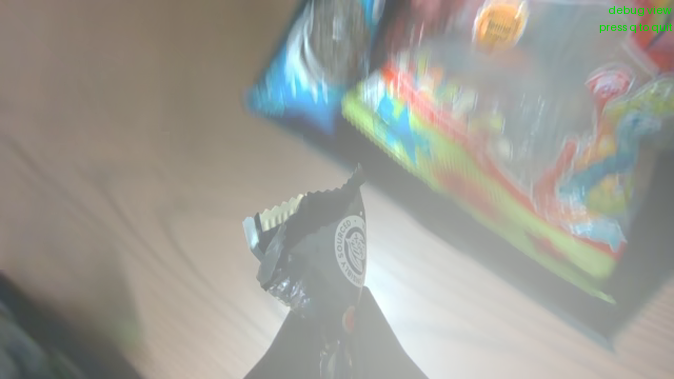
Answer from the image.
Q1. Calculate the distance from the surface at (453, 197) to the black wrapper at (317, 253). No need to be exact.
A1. 107 millimetres.

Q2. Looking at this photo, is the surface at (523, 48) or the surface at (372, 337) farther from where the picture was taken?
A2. The surface at (523, 48).

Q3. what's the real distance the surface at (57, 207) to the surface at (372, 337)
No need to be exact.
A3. 430 millimetres.

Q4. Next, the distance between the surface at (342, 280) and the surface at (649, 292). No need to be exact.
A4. 203 millimetres.

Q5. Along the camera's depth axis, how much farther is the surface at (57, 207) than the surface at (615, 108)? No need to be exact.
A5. 234 millimetres.

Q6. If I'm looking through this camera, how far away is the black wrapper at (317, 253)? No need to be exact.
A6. 73 millimetres.

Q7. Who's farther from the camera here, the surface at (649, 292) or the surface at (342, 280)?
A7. The surface at (649, 292).

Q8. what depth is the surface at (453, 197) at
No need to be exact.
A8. 161 millimetres.

